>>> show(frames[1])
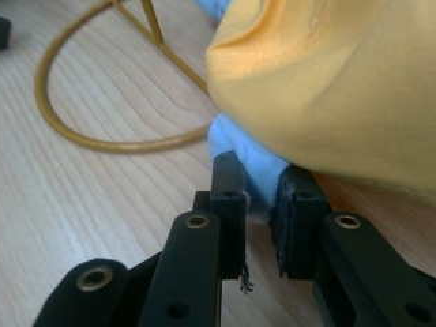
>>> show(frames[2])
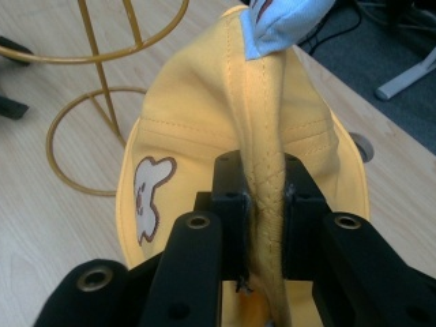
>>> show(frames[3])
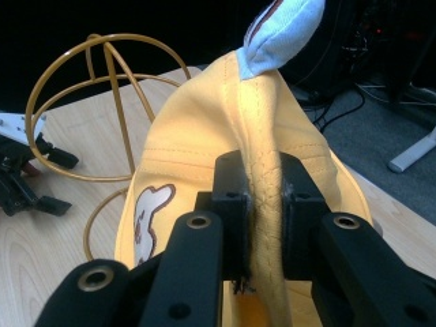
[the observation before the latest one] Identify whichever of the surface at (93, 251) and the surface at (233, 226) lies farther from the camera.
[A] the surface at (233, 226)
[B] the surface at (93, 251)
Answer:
B
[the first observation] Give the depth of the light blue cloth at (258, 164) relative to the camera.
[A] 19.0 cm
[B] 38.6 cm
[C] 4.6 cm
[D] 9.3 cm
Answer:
D
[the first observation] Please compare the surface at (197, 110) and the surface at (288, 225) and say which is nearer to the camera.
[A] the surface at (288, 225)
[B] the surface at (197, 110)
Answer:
A
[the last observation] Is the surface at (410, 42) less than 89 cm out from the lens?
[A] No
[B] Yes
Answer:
A
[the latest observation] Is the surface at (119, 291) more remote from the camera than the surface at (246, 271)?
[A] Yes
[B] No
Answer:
B
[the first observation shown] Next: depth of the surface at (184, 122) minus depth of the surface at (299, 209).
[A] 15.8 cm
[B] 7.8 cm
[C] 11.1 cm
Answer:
B
